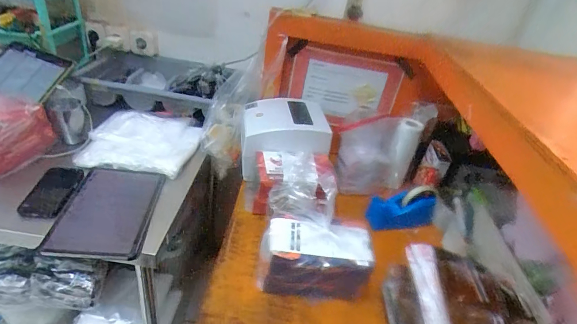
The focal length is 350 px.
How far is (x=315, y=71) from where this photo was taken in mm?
992

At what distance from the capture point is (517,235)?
2.185ft

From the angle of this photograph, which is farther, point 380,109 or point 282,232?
point 380,109

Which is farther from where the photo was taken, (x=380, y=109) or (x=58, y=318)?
(x=58, y=318)

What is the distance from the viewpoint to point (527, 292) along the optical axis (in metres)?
0.59

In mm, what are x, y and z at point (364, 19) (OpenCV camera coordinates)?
(282, -532, 1300)

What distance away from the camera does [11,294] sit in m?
1.00

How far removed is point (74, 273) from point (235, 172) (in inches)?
22.22

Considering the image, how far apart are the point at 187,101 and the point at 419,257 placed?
2.758 ft

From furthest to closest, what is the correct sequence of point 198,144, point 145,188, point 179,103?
point 179,103
point 198,144
point 145,188

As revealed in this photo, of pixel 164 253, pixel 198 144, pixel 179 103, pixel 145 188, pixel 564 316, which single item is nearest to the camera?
pixel 564 316

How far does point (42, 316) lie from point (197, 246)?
1.754ft

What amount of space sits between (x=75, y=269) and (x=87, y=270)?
36 mm

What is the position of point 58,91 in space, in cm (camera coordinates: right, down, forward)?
(-69.5, -21.3, 105.3)

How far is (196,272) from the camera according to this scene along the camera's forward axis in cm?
136.5

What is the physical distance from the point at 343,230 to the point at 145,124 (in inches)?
27.22

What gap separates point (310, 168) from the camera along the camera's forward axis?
797 millimetres

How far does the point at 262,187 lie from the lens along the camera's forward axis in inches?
30.12

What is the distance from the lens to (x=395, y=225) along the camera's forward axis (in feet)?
2.88

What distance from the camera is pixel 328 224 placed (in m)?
0.63

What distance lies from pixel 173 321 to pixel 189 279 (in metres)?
0.24

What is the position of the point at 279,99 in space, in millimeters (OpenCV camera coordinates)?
(-28, -183, 1015)

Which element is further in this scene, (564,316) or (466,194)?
(466,194)
